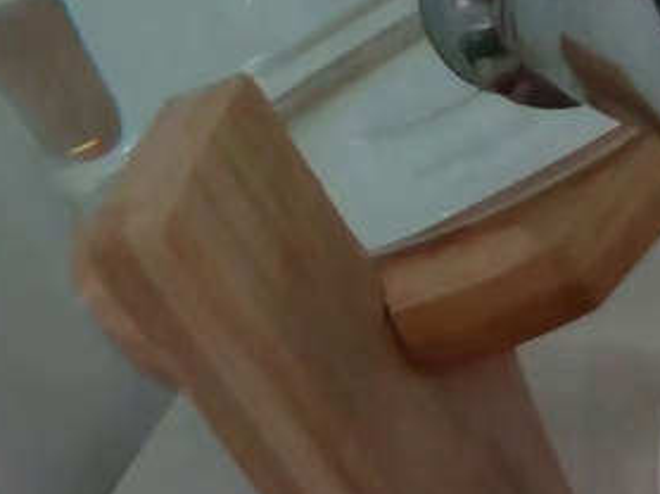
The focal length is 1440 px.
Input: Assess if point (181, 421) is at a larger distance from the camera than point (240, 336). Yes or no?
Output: yes
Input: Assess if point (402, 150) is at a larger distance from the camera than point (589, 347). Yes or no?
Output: no
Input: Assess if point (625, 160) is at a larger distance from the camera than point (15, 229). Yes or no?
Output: no
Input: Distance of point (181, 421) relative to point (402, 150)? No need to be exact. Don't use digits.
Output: nineteen centimetres
